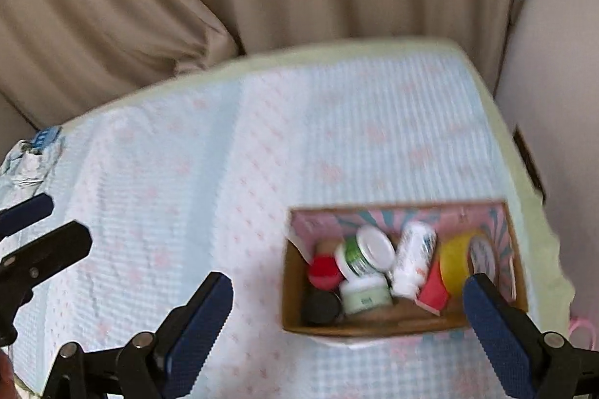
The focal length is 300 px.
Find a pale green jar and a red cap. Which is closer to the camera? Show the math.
Pale green jar: at (365, 295), depth ≈ 38.5 cm
Red cap: at (323, 271), depth ≈ 42.4 cm
Comparison: 38.5 < 42.4
Answer: pale green jar
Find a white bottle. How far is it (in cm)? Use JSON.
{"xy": [413, 259], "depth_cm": 39.9}
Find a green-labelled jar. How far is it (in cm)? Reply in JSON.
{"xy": [361, 251], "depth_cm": 39.9}
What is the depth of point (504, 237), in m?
0.380
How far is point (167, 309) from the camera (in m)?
0.447
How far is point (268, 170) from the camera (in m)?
0.572
